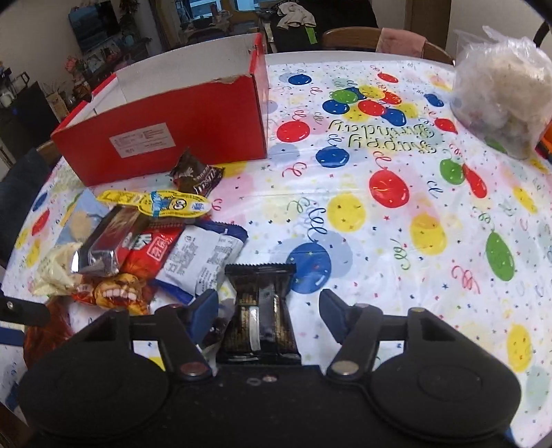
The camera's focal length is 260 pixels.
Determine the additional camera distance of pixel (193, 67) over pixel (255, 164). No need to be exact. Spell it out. three inches
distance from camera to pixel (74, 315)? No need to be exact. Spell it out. eight inches
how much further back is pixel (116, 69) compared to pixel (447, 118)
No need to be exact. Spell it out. eighty-six inches
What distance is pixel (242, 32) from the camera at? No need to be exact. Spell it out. one hundred eighteen inches
